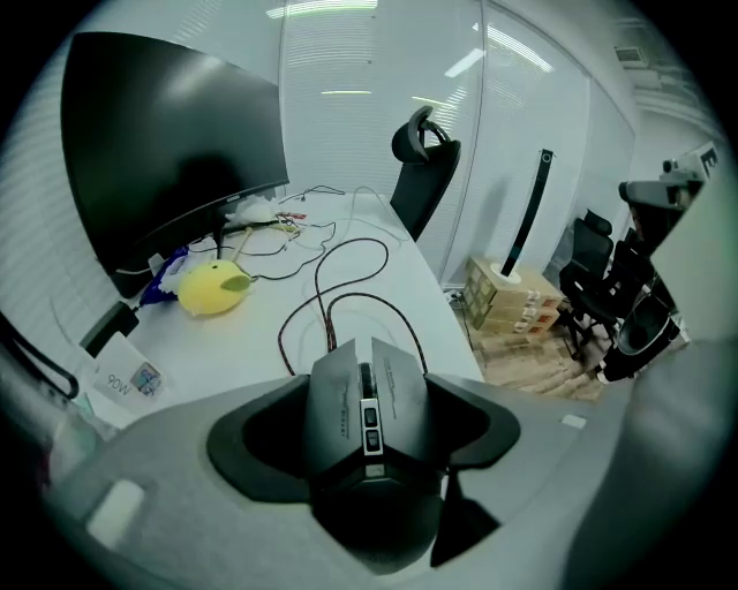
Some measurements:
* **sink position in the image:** sink not found
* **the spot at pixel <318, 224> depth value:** 485 mm
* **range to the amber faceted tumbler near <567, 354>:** not visible
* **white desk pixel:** <248, 347>
